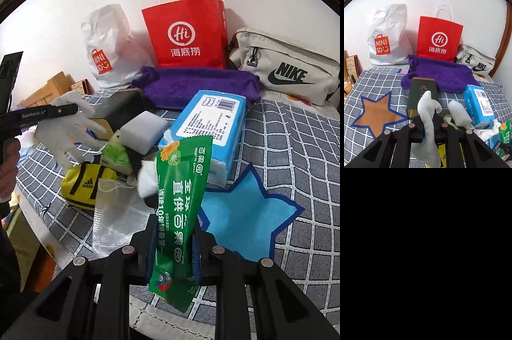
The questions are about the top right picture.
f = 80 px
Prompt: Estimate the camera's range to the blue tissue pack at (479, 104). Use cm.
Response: 21.4 cm

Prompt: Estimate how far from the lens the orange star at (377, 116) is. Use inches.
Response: 7.5 in

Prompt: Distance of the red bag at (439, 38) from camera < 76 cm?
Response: Yes

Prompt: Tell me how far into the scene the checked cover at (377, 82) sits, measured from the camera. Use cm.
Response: 28.8 cm

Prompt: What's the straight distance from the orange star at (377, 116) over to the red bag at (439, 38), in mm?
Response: 431 mm

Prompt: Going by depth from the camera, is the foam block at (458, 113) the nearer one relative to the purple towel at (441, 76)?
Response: Yes

